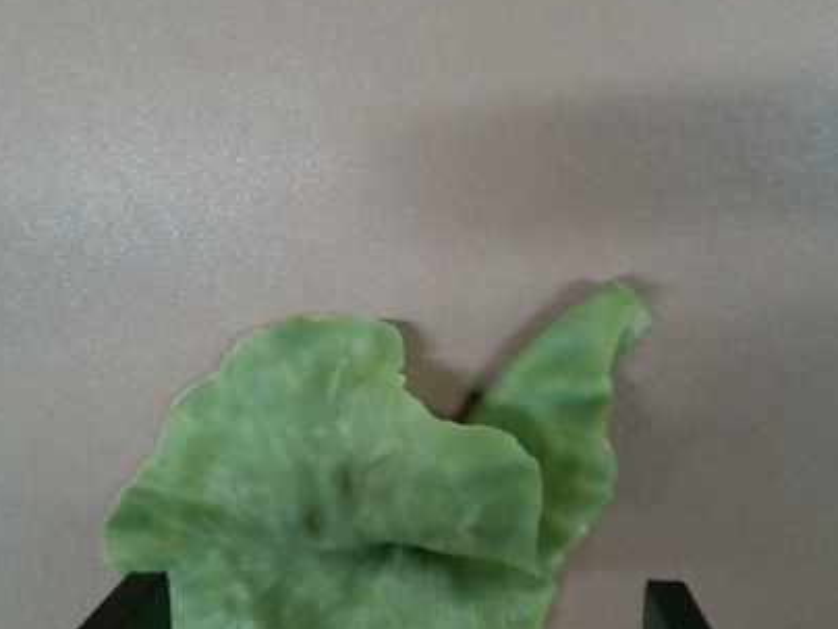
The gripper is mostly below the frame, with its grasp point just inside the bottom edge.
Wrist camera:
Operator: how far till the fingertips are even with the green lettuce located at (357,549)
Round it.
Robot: 0.03 m.
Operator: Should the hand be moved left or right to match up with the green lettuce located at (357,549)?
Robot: Left.
